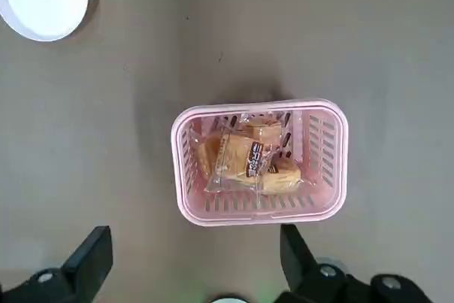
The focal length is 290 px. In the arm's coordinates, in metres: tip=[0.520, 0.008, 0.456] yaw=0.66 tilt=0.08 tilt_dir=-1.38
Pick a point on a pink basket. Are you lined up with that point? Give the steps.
Pink basket: pixel (187, 191)
Going straight down, the gripper lands at: (218, 110)
Offset right in the picture ≈ -0.050 m
Offset up in the picture ≈ -0.117 m
Picture right, in the arm's axes = (cos(yaw), sin(yaw)) = (cos(0.66), sin(0.66)) = (0.790, 0.613)
Picture up, in the arm's axes = (-sin(yaw), cos(yaw)) = (-0.613, 0.790)
Move = offset right × picture right + offset up × picture up = -0.050 × (0.790, 0.613) + (-0.117) × (-0.613, 0.790) = (0.032, -0.123) m
Goal = tip + move = (0.520, 0.008) + (0.032, -0.123) = (0.552, -0.115) m
Length of the move = √(0.032² + (-0.123)²) = 0.127 m
Lined up (within 0.02 m)? 0.127 ≥ 0.02, so no
